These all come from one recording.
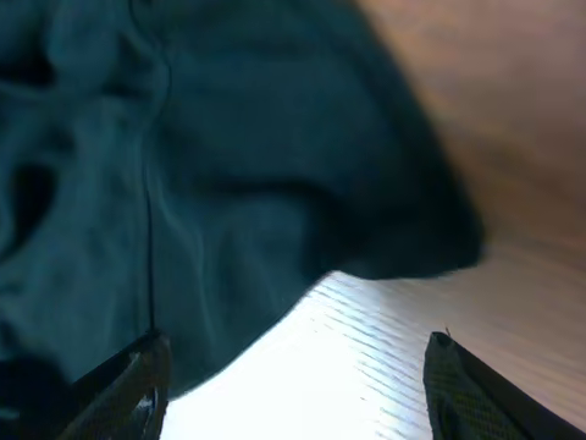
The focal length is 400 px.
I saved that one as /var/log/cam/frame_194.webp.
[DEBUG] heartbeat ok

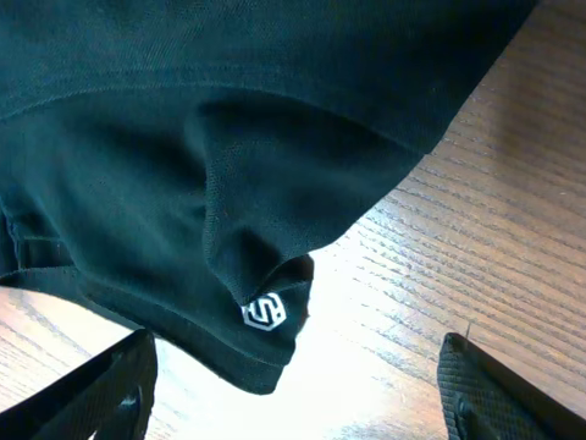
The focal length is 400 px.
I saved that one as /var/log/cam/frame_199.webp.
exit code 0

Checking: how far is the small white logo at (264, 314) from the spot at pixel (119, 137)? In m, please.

~0.089 meters

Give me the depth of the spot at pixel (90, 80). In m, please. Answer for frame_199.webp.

~0.145 meters

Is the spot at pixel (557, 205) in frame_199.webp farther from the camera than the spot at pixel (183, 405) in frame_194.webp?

No

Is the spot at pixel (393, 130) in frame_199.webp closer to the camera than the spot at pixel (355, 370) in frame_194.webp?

Yes

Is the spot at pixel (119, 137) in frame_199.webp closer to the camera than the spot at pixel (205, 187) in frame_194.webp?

Yes

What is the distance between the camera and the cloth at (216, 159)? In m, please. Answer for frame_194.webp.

~0.180 meters

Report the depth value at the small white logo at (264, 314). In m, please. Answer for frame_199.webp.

~0.161 meters

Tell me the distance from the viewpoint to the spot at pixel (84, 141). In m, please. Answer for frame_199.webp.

~0.154 meters

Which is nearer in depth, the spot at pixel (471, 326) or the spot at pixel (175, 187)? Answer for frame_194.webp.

The spot at pixel (471, 326)

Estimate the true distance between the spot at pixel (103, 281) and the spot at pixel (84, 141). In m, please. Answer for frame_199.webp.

~0.060 meters

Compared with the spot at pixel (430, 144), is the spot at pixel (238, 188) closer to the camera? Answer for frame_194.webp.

No

